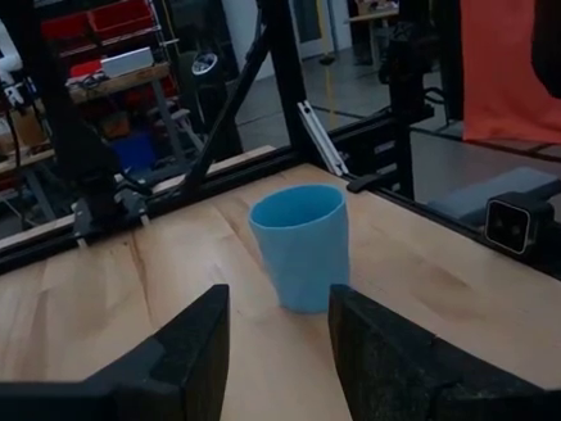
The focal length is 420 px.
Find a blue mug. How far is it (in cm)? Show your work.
Position in the image: (298, 206)
Endpoints: (294, 186), (312, 312)
Size in pixels = sqrt((312 - 294)^2 + (312 - 186)^2) = 127 px
Actual size: about 12.3 cm
Distance = focal length * actual size / size in pixels = 420 * 12.3 / 127 = 40.7 cm
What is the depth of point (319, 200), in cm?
40.2
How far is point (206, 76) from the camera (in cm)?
198.4
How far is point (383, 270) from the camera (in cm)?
42.2
